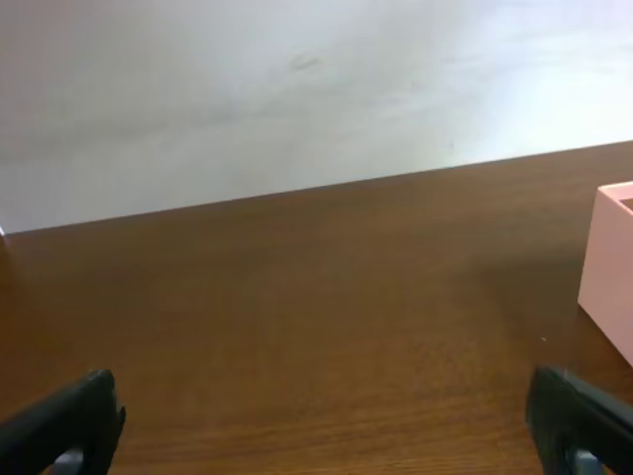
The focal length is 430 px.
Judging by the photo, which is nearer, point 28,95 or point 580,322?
point 580,322

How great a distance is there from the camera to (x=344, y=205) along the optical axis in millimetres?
562

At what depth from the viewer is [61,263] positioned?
0.56 metres

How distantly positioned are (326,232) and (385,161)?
165 millimetres

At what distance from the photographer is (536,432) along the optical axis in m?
0.09

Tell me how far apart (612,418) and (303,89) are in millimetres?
549

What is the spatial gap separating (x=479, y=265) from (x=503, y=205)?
0.12 m

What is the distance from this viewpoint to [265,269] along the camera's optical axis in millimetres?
464

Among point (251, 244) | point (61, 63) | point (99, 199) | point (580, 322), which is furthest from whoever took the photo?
point (99, 199)

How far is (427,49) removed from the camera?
53.6cm

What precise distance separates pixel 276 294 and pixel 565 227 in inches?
11.92

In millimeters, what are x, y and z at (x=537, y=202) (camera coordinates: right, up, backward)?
(254, 40, -482)

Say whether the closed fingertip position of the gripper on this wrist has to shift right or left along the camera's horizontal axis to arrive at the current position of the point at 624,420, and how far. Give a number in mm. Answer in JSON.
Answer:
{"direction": "right", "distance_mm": 47}

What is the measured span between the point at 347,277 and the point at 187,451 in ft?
0.68

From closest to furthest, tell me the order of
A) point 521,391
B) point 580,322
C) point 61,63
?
point 521,391
point 580,322
point 61,63

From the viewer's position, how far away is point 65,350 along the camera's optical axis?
40.8cm

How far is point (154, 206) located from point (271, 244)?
0.24 meters

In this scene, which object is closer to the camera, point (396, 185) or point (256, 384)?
point (256, 384)

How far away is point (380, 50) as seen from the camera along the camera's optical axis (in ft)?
1.77

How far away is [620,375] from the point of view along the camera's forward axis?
0.901 ft

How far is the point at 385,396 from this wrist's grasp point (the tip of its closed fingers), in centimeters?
22.1

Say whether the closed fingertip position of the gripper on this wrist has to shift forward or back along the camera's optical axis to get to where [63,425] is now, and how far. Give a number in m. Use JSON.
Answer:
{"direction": "back", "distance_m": 0.019}

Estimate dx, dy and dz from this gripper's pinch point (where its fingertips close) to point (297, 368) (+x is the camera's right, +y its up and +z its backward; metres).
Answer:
(-0.017, -0.068, -0.239)

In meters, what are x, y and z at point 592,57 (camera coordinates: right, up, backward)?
(0.354, 0.230, -0.533)

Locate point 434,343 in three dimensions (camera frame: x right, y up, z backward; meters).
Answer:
(0.092, -0.083, -0.331)

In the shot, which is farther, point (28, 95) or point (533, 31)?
point (28, 95)

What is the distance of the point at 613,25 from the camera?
0.52 m
